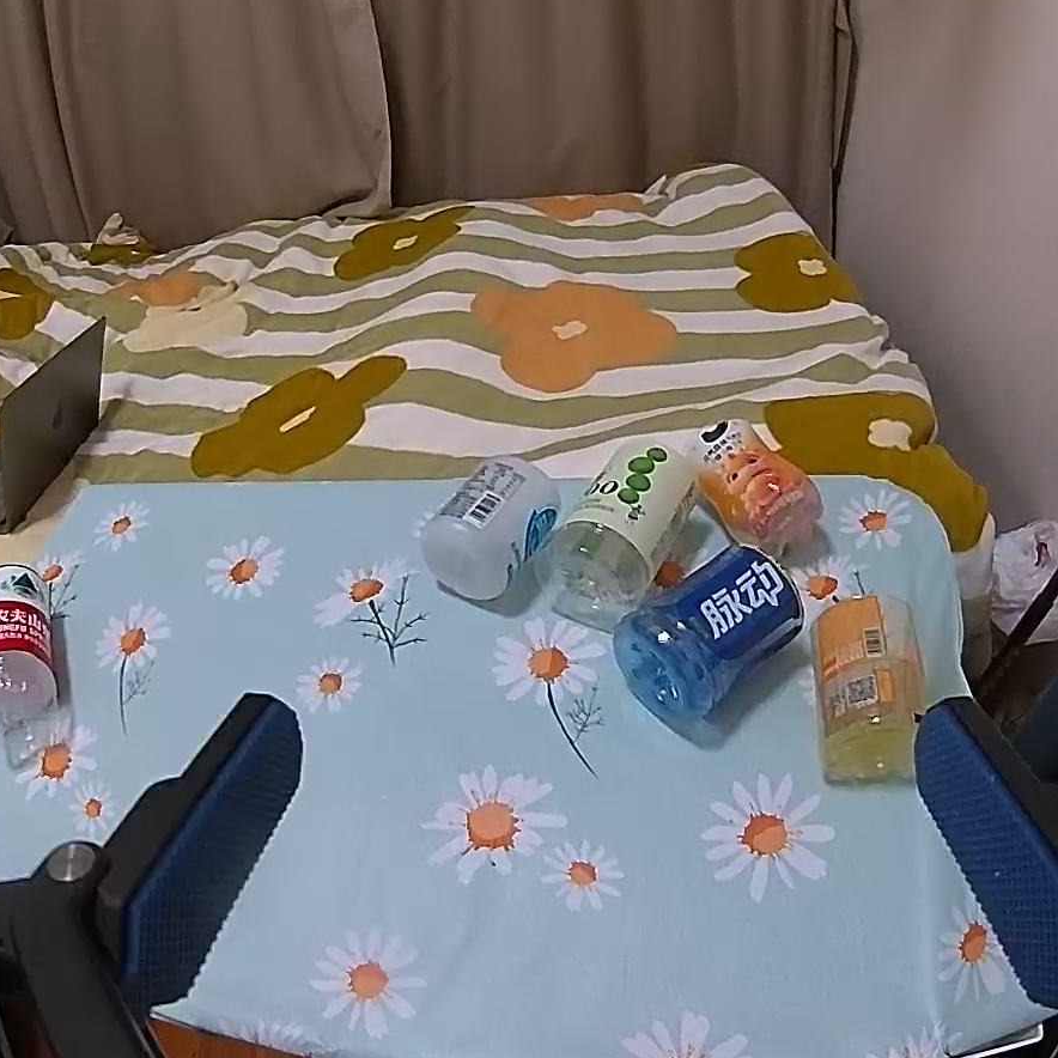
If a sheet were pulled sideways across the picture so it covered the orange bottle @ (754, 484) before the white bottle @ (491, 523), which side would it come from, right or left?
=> right
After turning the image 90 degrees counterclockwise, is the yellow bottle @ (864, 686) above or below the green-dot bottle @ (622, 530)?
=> above
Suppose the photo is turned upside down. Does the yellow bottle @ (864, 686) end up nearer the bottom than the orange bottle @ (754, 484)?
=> no
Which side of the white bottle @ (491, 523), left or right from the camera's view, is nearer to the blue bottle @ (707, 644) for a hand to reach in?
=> right
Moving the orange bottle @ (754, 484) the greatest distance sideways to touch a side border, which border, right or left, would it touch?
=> left
